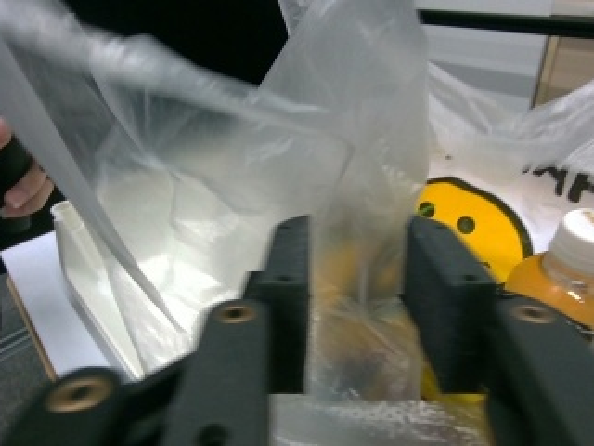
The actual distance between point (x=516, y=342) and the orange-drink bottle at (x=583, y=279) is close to 151 millimetres.
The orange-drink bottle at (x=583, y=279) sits 179 millimetres from the camera.
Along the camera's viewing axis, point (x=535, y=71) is 1298 millimetres out.
